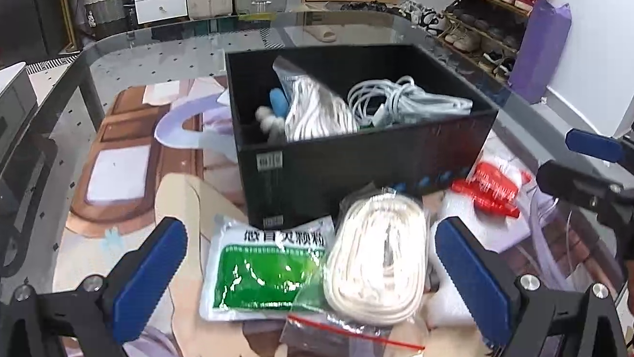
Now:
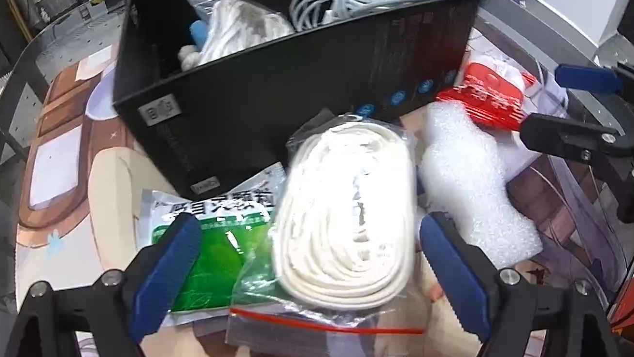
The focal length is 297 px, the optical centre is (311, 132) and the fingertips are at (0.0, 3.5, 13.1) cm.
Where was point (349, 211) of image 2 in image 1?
[382, 256]
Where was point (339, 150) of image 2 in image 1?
[379, 213]
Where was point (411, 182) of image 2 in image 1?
[426, 243]
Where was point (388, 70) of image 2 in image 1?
[421, 161]
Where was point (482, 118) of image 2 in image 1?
[483, 204]
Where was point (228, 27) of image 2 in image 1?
[313, 108]
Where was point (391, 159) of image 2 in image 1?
[414, 225]
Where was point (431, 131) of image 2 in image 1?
[444, 209]
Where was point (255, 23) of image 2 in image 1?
[326, 105]
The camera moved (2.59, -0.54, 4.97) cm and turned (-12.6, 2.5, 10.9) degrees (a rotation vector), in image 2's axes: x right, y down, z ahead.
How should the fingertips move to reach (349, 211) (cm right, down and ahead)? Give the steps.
Same point in image 1: (382, 256)
Lens distortion: too large to triangulate
Estimated depth ≈ 11.2 cm
Right of the camera = (x − centre x) × depth / focal length = (349 − 311) × 11.2 / 297 = 1.4 cm
Down from the camera = (y − centre y) × depth / focal length = (211 − 132) × 11.2 / 297 = 3.0 cm
From the fingertips = (right, down, depth) − fingertips = (1.4, 3.0, 11.2) − (0.0, 3.5, 13.1) = (1.4, -0.5, -1.9) cm
Between the fingers? yes
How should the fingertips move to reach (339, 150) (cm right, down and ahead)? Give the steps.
Same point in image 1: (379, 213)
Lens distortion: too large to triangulate
Estimated depth ≈ 12.5 cm
Right of the camera = (x − centre x) × depth / focal length = (339 − 311) × 12.5 / 297 = 1.2 cm
Down from the camera = (y − centre y) × depth / focal length = (150 − 132) × 12.5 / 297 = 0.8 cm
From the fingertips = (right, down, depth) − fingertips = (1.2, 0.8, 12.5) − (0.0, 3.5, 13.1) = (1.2, -2.7, -0.6) cm
Between the fingers? no
